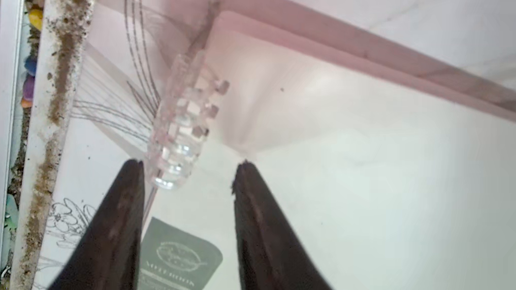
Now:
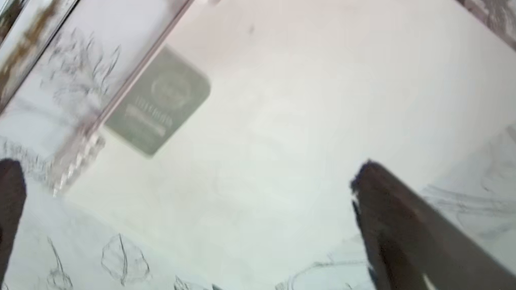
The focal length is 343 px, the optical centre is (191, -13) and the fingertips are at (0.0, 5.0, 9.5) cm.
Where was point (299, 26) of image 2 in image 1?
[301, 186]
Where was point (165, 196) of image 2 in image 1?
out of view
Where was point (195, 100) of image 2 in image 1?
[209, 265]
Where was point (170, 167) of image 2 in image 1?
out of view
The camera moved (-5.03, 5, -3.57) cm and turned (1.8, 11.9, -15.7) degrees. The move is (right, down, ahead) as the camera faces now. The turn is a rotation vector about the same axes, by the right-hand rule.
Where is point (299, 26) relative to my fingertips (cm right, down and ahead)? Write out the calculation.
In image 1: (301, 186)
Lens distortion: small
Without the rotation = (301, 186) rotated by (-1.8, -11.9, 15.7) degrees = (171, 208)
Disparity in y = 208 - 26 = 182 px
Pixels from centre = 208 - (-13) = 221 px
Depth = (focal length * move down - pixels from centre * move ahead) / disparity = (343 * 5 - 221 * (-3.57)) / 182 = (1715 - (-788.97)) / 182 = 2503.97 / 182 = 13.8 cm
Right of the camera = (x - centre x) * depth / focal length = (299 - 191) * 13.8 / 343 = 4.3 cm
Down from the camera = (y - centre y) * depth / focal length = (26 - (-13)) * 13.8 / 343 = 1.6 cm
From the fingertips = (right, down, depth) - fingertips = (4.3, 1.6, 13.8) - (0.0, 5.0, 9.5) = (4.3, -3.4, 4.3) cm
Would closing now pinch that exact spot? no
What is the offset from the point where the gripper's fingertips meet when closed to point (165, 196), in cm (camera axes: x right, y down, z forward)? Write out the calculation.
In image 1: out of view, so can't triangulate
Estimated depth ~ 19.3 cm
Right of the camera ~ -1.4 cm
Down from the camera ~ 11.0 cm
From the fingertips = (right, down, depth) - fingertips = (-1.4, 11.0, 19.3) - (0.0, 5.0, 9.5) = (-1.4, 6.0, 9.8) cm
Would closing now pinch that exact spot? no
